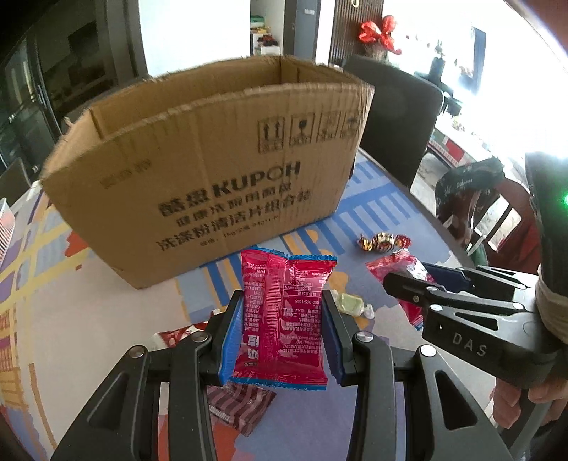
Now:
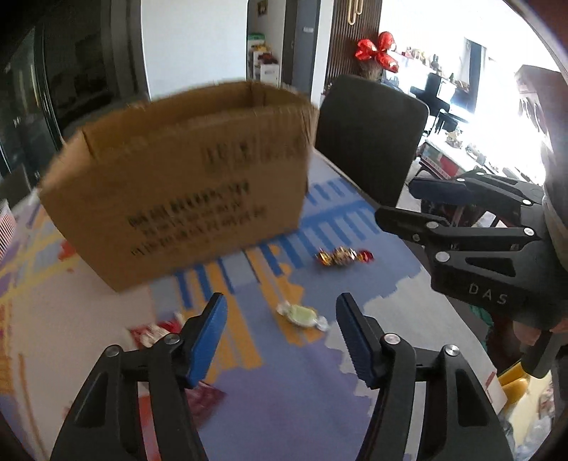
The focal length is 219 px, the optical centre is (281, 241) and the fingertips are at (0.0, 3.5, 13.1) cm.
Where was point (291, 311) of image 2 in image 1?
[339, 299]
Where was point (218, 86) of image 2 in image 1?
[246, 59]
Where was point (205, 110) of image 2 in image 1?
[237, 85]
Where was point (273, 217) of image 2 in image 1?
[317, 201]
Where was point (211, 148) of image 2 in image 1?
[268, 122]
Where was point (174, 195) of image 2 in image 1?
[217, 176]
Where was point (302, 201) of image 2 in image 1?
[345, 185]
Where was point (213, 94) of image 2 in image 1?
[241, 68]
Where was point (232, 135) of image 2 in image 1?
[292, 109]
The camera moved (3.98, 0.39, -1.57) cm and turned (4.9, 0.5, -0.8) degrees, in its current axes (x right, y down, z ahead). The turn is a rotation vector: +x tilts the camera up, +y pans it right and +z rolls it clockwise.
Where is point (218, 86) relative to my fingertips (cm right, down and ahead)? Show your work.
In image 1: (246, 59)
Lens distortion: too large to triangulate
Depth by eye: about 20.9 cm
Right of the camera: about -7.7 cm
Down from the camera: about -18.9 cm
Offset = (right, down, depth) - fingertips = (-7.7, -18.9, 20.9) - (0.0, 3.5, 13.1) = (-7.7, -22.4, 7.8) cm
Between the fingers? no
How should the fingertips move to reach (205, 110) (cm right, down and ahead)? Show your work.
In image 1: (237, 85)
Lens distortion: too large to triangulate
Depth by eye: about 22.6 cm
Right of the camera: about -9.5 cm
Down from the camera: about -16.3 cm
Offset = (right, down, depth) - fingertips = (-9.5, -16.3, 22.6) - (0.0, 3.5, 13.1) = (-9.5, -19.8, 9.5) cm
Between the fingers? no
